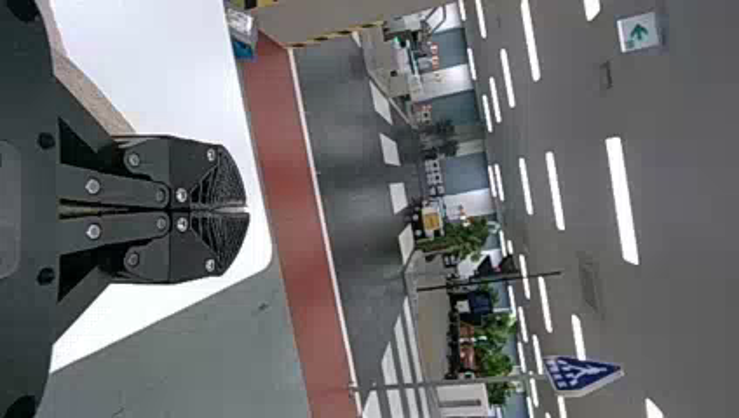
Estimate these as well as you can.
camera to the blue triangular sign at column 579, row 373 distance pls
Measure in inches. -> roughly 104.0 in
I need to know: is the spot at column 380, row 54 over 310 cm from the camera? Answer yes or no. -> yes
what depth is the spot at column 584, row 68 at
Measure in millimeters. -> roughly 4074 mm
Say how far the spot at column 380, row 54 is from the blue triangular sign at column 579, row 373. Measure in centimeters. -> roughly 599.8 cm
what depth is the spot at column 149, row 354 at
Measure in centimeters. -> roughly 127.3 cm
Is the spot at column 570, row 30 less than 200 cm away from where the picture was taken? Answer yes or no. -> no
